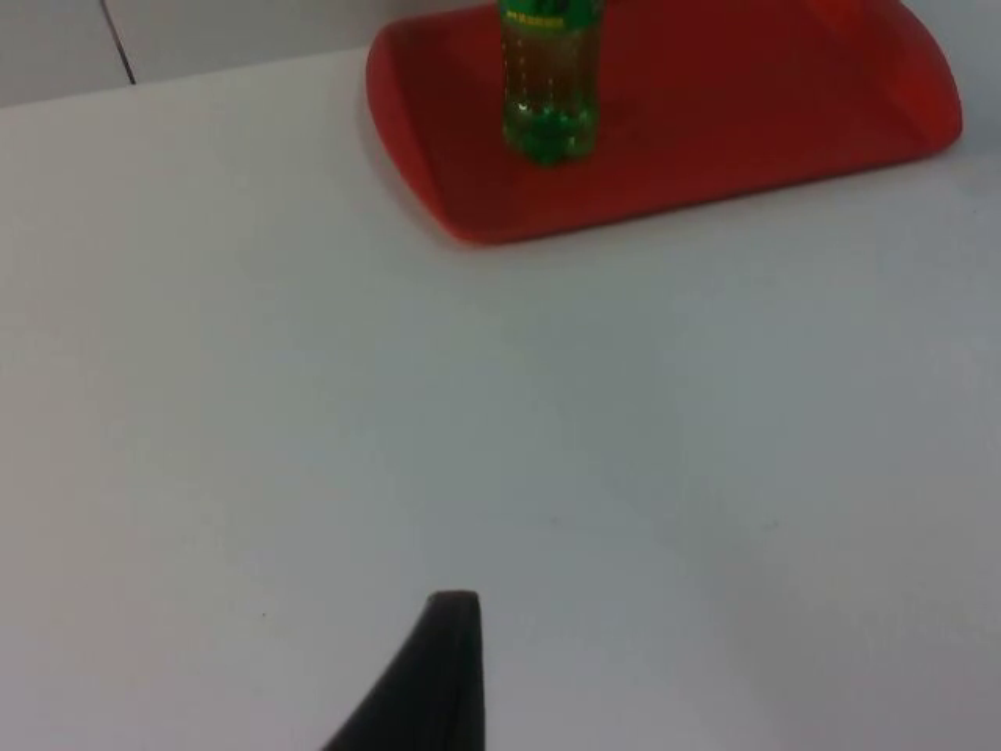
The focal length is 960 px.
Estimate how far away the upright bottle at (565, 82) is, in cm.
59.2
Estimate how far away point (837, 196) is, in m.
0.60
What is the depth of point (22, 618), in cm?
43.5
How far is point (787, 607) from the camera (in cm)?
42.8
